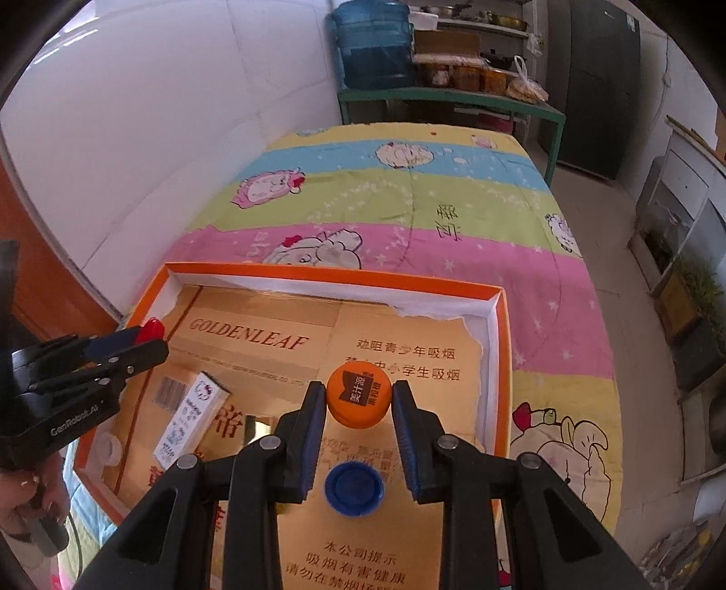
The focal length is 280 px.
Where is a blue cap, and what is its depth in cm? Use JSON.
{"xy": [354, 489], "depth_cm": 12.6}
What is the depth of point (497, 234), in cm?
24.0
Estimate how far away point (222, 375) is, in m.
0.181
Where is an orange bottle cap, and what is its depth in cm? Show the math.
Location: (359, 396)
Endpoints: (356, 429), (360, 361)
Size in the image = sqrt((360 - 356)^2 + (429 - 361)^2) = 68 px
Real size ≈ 3.0 cm
Distance from the camera = focal length * real size / size in the image = 280 * 3.0 / 68 = 12.4 cm
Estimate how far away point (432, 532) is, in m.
0.114
